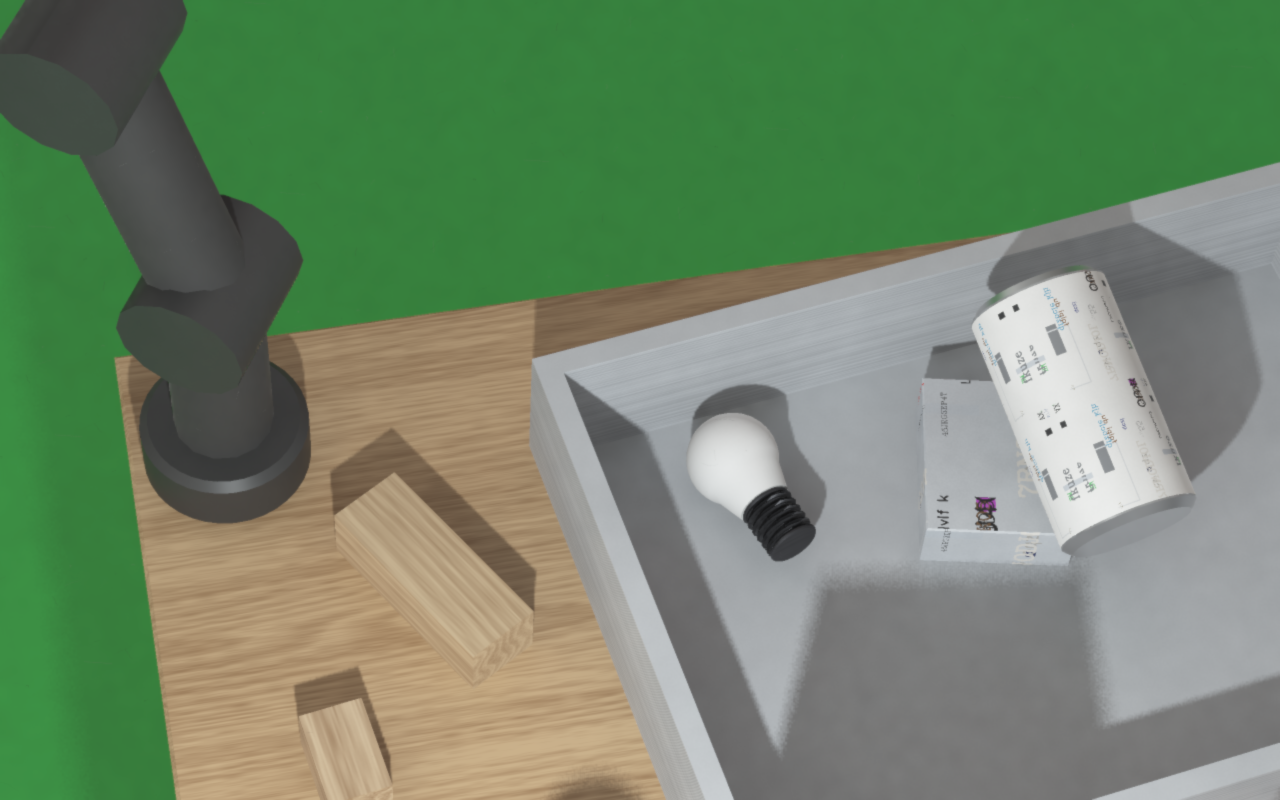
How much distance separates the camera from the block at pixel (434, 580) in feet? 5.1ft
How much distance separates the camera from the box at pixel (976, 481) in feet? 5.2ft
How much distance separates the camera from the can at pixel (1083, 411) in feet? 5.0ft
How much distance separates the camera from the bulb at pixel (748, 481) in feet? 5.2ft
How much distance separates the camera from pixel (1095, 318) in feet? 5.1ft
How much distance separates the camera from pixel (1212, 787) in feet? 4.8ft
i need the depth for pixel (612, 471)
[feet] 5.3ft
